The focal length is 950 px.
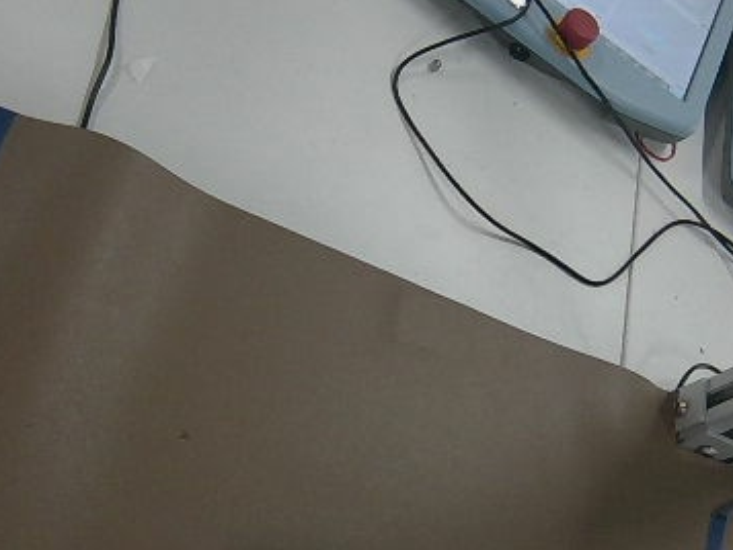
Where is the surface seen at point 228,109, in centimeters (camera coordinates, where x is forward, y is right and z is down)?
(60.9, -8.6, -10.4)

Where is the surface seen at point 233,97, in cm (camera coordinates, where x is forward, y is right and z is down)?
(61.5, -8.4, -11.2)

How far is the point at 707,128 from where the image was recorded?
80.1 cm

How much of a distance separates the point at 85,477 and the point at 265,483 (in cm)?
7.4

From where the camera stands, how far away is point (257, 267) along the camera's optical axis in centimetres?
44.6

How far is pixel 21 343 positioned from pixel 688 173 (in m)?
0.56

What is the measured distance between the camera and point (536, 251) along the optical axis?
66.6cm

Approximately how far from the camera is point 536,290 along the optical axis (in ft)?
2.14

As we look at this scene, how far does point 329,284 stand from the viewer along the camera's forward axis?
1.503ft

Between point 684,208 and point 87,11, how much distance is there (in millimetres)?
459

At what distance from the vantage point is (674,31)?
786 mm

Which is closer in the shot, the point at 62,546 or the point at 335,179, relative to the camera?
the point at 62,546

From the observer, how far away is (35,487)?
0.36 meters

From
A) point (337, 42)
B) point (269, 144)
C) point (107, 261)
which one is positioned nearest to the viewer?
point (107, 261)

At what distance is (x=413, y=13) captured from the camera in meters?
0.72

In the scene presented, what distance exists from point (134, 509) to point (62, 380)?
0.197 ft

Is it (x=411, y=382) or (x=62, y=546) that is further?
(x=411, y=382)

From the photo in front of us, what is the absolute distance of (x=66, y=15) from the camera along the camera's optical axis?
589 mm

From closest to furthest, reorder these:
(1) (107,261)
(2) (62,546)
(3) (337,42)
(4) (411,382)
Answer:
(2) (62,546) → (1) (107,261) → (4) (411,382) → (3) (337,42)

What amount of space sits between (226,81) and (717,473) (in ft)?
1.24

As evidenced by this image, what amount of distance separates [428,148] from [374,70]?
0.220 feet

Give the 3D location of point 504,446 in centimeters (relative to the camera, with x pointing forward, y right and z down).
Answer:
(45.9, 6.7, 8.3)

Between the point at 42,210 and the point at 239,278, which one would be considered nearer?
the point at 42,210
